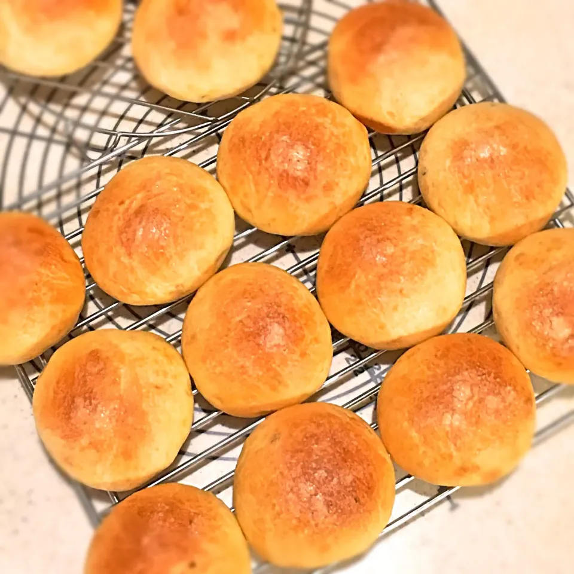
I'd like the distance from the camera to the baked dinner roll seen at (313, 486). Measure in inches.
16.3 in
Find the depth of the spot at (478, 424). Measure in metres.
0.423 m
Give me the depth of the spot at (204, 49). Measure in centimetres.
45.3 cm
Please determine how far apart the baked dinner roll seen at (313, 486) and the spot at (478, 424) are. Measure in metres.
0.078 m
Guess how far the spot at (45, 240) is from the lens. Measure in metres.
0.442 m
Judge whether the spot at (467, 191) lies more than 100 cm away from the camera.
no
